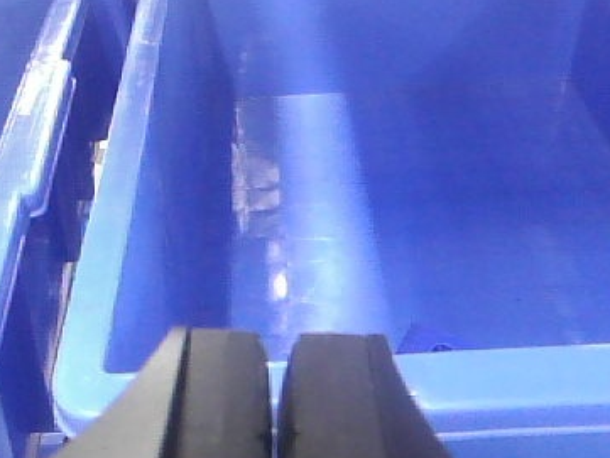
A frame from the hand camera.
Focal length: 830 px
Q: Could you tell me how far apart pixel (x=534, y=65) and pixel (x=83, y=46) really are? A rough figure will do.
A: ~39 centimeters
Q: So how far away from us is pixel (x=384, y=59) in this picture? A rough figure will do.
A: ~70 centimeters
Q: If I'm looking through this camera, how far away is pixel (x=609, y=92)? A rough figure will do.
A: ~64 centimeters
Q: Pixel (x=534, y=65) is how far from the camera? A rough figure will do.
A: ~71 centimeters
